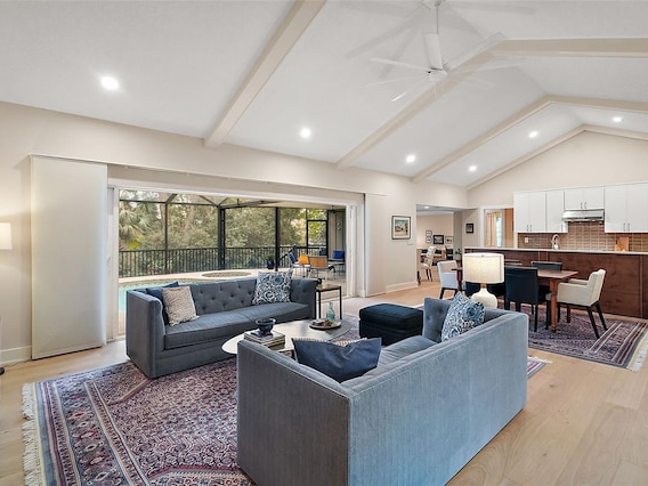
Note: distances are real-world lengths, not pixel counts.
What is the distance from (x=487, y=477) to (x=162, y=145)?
5.01m

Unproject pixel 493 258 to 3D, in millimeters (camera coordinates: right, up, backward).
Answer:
(1634, -148, -3396)

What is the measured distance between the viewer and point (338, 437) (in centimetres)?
135

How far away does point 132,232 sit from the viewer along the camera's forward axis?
1132cm

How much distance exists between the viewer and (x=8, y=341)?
377 cm

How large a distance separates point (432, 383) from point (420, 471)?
41 centimetres

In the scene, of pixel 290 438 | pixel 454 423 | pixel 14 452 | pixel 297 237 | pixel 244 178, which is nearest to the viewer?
pixel 290 438

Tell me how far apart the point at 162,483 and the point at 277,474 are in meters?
0.75

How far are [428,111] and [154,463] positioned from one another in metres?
5.91

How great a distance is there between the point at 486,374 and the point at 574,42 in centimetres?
386

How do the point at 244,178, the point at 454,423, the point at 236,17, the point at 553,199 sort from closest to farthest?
the point at 454,423 < the point at 236,17 < the point at 244,178 < the point at 553,199

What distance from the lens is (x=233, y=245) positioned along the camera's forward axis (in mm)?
13208

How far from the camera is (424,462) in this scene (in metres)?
1.69

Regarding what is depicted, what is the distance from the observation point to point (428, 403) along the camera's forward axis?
1.68 metres

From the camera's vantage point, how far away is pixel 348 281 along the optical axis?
25.8ft

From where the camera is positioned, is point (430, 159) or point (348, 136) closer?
point (348, 136)

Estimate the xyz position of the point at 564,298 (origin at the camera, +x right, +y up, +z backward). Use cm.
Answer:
(329, -76, -482)

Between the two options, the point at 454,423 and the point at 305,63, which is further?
the point at 305,63

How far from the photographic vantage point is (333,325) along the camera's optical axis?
3.56m

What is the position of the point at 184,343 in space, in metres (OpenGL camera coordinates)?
(-1.36, -0.99, -3.43)

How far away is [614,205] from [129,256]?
12390 millimetres

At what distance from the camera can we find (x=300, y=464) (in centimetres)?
153
